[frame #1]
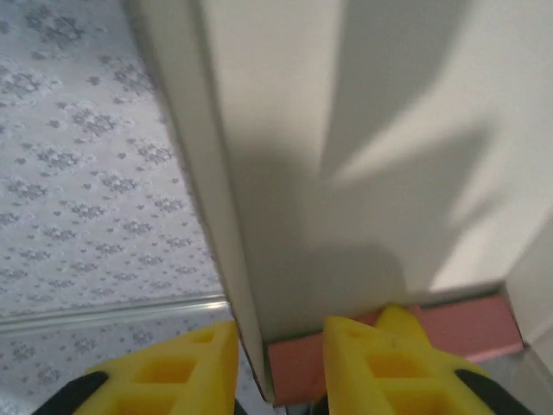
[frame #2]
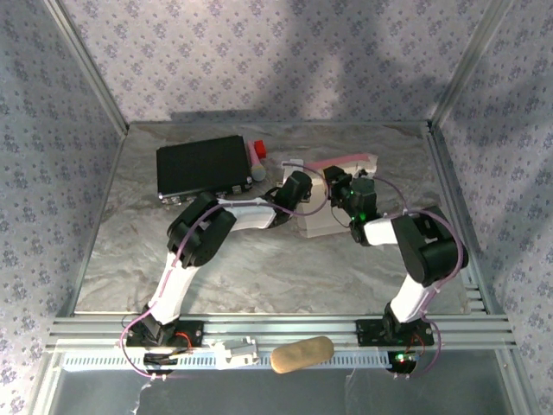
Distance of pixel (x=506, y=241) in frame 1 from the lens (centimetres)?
14.6 centimetres
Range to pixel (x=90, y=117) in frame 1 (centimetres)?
42.1 centimetres
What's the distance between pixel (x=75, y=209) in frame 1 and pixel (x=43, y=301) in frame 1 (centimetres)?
36.7 centimetres
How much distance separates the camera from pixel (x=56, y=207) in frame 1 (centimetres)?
53.7 centimetres
